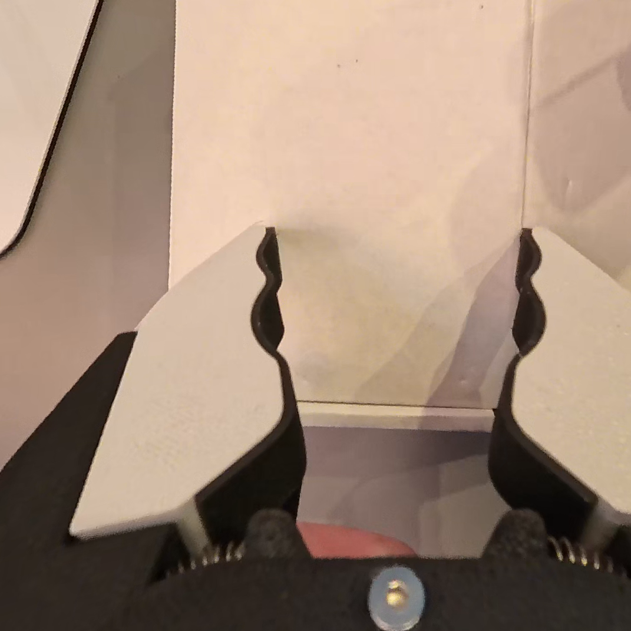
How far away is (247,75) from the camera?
5.45 inches

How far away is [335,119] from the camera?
0.445 ft

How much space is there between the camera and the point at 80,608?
0.061m

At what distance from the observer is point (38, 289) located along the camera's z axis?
0.218m

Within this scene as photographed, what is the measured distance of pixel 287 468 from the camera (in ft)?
0.255

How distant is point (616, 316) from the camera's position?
8.3 centimetres

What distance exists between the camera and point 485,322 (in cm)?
13.7

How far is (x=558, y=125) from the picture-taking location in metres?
0.127

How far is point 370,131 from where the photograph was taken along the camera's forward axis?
13.4 centimetres
